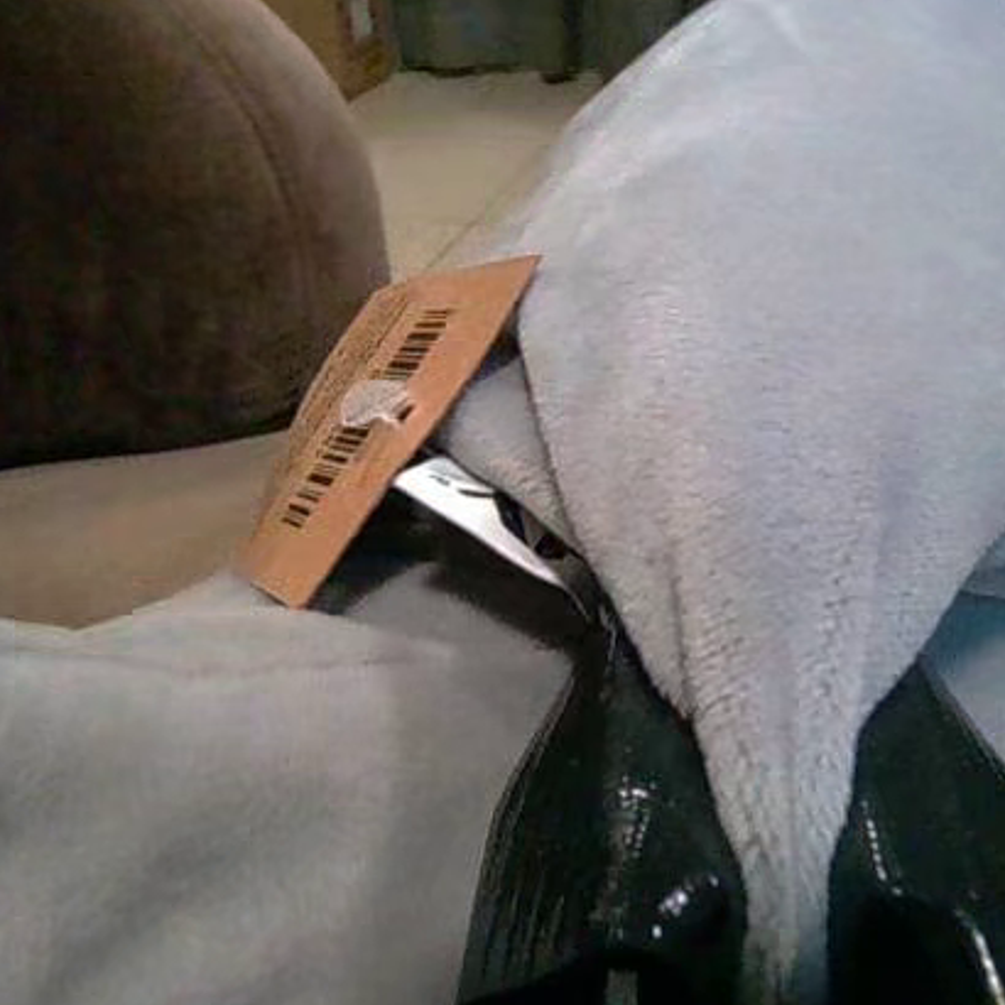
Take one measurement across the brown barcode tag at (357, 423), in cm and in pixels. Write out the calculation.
Physical size ≈ 4.9 cm
Edge pixels: (246, 578), (470, 268)
Apparent size = √((470 - 246)² + (578 - 268)²) = 382 px
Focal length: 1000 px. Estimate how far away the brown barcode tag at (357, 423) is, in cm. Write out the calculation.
Distance from the camera = focal length · physical size / apparent size = 1000 · 4.9 / 382 = 12.8 cm
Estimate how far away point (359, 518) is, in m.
0.11
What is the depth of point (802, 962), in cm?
6.2
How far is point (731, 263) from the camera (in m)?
0.10
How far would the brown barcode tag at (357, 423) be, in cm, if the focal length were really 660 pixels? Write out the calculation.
Distance from the camera = focal length · physical size / apparent size = 660 · 4.9 / 382 = 8.5 cm
